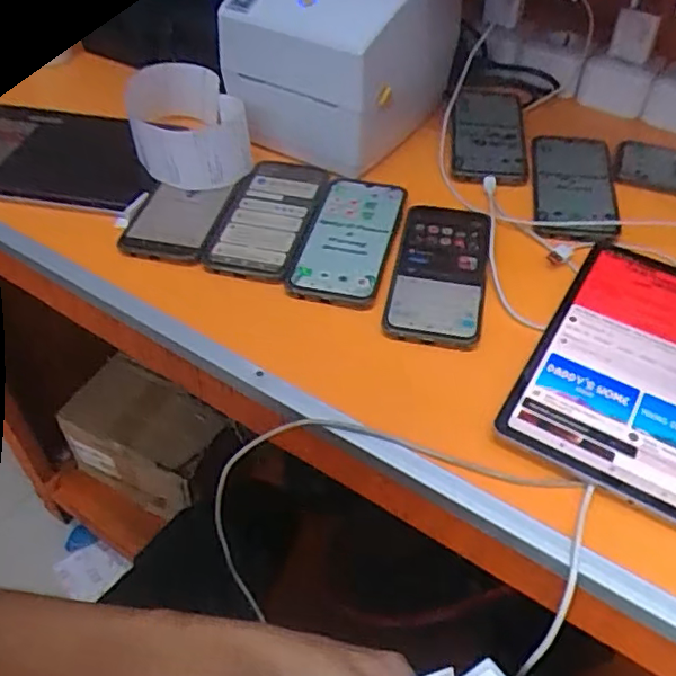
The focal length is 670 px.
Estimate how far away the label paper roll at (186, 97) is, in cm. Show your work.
Edges: (129, 126), (248, 127)
True span across the view ≈ 12.4 cm
Apparent span = √((248 − 129)² + (127 − 126)²) = 119 px
Distance = focal length × true span ÷ apparent span = 670 × 12.4 ÷ 119 = 69.8 cm
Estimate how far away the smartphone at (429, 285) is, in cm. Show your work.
Edges: (448, 208), (427, 343)
True span across the view ≈ 12.1 cm
Apparent span = √((448 − 427)² + (343 − 208)²) = 137 px
Distance = focal length × true span ÷ apparent span = 670 × 12.1 ÷ 137 = 59.2 cm
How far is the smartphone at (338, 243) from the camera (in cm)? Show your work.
Edges: (366, 181), (327, 303)
True span across the view ≈ 11.8 cm
Apparent span = √((366 − 327)² + (303 − 181)²) = 128 px
Distance = focal length × true span ÷ apparent span = 670 × 11.8 ÷ 128 = 61.8 cm
